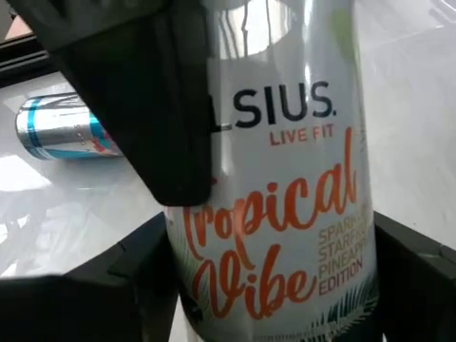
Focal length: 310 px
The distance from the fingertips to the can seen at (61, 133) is 18.8 cm.
